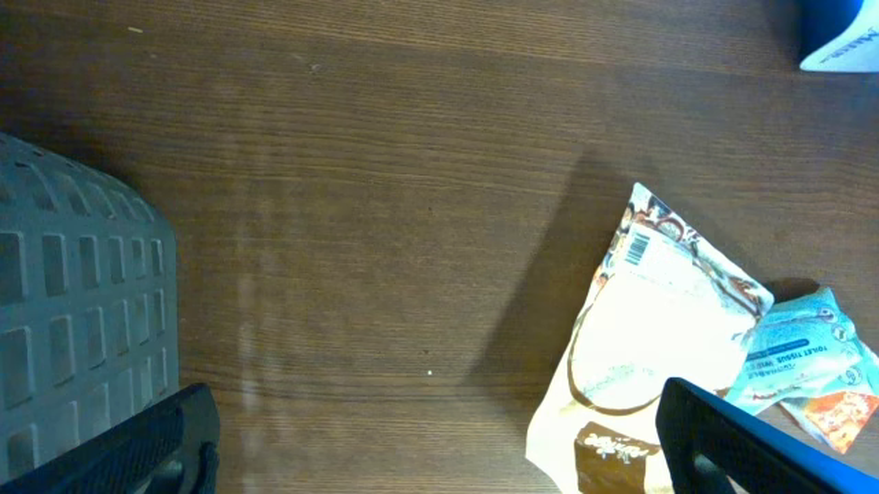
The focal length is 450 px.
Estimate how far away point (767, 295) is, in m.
0.340
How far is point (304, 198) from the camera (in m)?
0.327
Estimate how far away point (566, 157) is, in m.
0.342
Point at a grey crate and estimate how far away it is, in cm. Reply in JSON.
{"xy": [87, 239], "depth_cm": 21.3}
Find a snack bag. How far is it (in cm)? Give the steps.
Location: (676, 306)
Endpoints: (574, 326), (714, 389)
Size in pixels = √((714 - 574)² + (389 - 326)²) = 154 px
Physical size ≈ 11.2 cm
Depth = focal length × physical size / size in pixels = 450 × 11.2 / 154 = 32.7 cm
